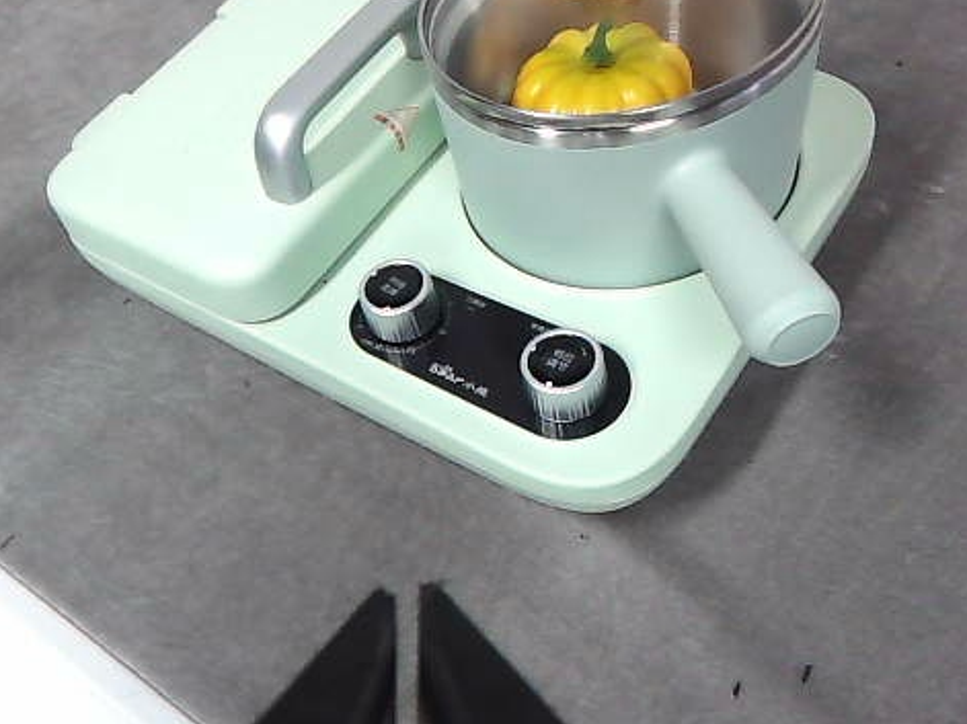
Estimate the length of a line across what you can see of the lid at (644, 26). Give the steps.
Physical size ≈ 15.4 cm
Edges: (421, 26), (818, 26)
Apparent size = 818 - 421 = 397 px
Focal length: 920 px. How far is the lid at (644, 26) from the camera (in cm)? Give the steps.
Depth = focal length · physical size / apparent size = 920 · 15.4 / 397 = 35.7 cm
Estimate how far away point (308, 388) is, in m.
0.48
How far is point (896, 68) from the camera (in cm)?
52.0
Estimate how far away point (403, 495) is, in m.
0.43
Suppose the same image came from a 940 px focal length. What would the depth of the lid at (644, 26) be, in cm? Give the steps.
Depth = focal length · physical size / apparent size = 940 · 15.4 / 397 = 36.5 cm
